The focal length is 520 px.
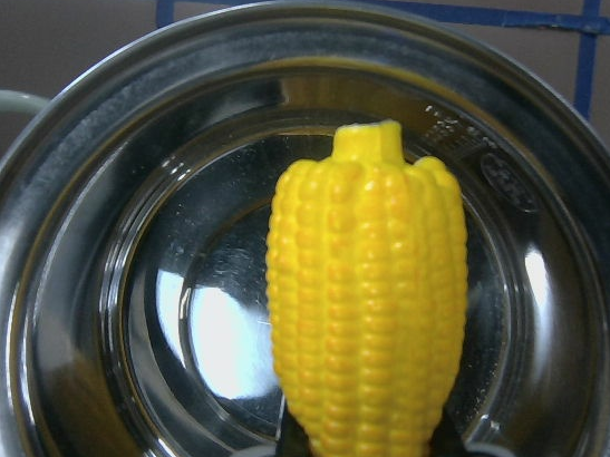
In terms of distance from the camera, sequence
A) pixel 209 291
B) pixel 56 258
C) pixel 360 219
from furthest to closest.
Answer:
pixel 209 291 > pixel 56 258 > pixel 360 219

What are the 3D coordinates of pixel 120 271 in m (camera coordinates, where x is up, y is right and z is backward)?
(-0.019, -0.080, -0.228)

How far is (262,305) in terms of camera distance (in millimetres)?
262

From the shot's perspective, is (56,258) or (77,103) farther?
(56,258)

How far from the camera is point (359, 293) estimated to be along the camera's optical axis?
0.124m

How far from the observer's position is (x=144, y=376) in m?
0.242

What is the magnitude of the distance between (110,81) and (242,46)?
4.3cm

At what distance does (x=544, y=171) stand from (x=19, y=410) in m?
0.196

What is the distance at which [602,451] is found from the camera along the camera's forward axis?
176mm

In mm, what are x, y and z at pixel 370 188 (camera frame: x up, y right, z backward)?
(10, 16, -126)

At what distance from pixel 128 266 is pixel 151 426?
7.5cm

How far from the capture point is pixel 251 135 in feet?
0.725

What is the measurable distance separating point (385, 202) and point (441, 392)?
0.178ft

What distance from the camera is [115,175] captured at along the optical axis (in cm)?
19.1

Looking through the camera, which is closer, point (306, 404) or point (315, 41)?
point (306, 404)

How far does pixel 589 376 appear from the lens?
184 millimetres

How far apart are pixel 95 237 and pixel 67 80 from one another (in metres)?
0.140

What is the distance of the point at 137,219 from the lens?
0.729 ft

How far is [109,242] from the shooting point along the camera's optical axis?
0.701 feet

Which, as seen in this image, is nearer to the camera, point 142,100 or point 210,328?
point 142,100

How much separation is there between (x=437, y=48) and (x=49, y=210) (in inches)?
5.42

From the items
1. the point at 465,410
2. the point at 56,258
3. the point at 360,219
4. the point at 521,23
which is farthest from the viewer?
the point at 521,23

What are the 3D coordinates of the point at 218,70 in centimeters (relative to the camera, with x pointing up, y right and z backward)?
(5.2, -2.9, -17.2)
